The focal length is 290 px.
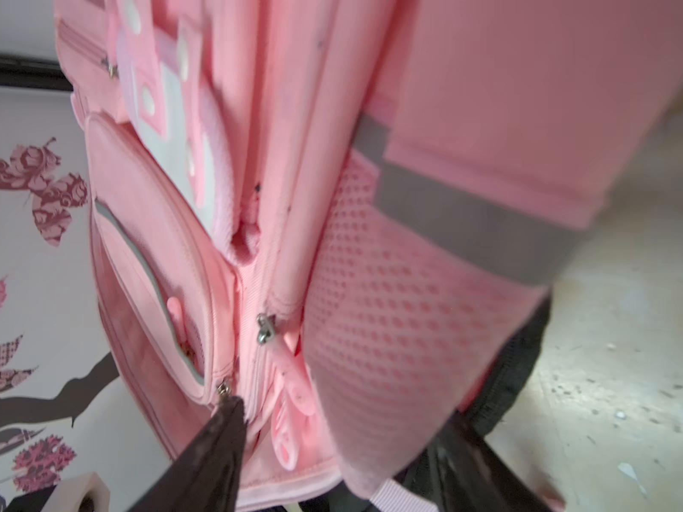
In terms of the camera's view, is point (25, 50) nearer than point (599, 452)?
No

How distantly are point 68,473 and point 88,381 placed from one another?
150 millimetres

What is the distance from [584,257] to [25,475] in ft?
2.673

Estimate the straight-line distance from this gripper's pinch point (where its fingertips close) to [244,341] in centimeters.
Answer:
6.8

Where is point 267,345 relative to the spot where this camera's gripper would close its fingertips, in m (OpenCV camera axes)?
(-0.031, -0.017, 0.015)

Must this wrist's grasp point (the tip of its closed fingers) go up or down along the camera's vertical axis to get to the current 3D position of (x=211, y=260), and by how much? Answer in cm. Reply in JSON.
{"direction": "up", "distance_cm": 4.7}

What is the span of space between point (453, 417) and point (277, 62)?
0.315 feet

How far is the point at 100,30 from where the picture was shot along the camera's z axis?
0.492ft

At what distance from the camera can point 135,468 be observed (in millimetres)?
585

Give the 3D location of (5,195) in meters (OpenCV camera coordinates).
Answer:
(-0.576, -0.096, 0.472)

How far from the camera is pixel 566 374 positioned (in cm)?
13.3

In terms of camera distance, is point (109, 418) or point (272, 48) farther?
point (109, 418)

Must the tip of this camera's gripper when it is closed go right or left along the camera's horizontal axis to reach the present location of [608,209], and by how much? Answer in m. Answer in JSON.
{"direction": "right", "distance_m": 0.098}

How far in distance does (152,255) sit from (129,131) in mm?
69

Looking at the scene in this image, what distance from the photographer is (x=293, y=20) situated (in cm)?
5.9

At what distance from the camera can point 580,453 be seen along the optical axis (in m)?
0.137

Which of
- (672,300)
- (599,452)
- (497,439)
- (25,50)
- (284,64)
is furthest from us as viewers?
(25,50)

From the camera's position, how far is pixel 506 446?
0.162m

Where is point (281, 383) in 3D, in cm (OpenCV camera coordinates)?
(-2.8, 5.5, 13.4)

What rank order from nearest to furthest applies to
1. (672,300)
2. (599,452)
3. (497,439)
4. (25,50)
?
(672,300) < (599,452) < (497,439) < (25,50)

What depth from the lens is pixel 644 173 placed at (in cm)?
10.2

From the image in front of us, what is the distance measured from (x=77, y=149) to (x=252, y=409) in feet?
2.152

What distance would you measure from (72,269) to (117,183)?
0.500 metres

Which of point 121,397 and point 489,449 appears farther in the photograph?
point 121,397

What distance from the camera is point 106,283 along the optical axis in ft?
0.878

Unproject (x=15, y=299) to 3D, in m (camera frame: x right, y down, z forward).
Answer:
(-0.561, 0.071, 0.479)

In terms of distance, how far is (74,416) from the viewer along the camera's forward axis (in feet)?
1.722
